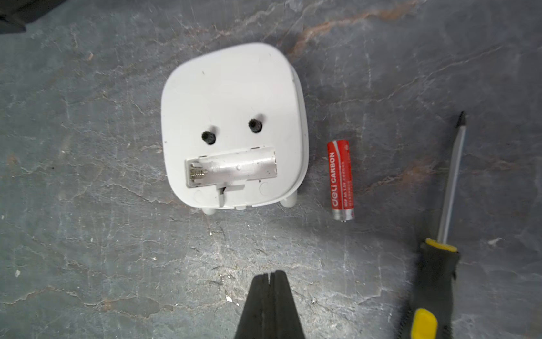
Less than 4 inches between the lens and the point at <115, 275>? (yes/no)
no
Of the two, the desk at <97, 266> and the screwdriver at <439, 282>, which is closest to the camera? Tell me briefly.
That would be the screwdriver.
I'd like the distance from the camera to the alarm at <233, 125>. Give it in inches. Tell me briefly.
5.0 inches from the camera.
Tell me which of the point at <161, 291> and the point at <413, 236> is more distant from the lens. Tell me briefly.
the point at <161, 291>
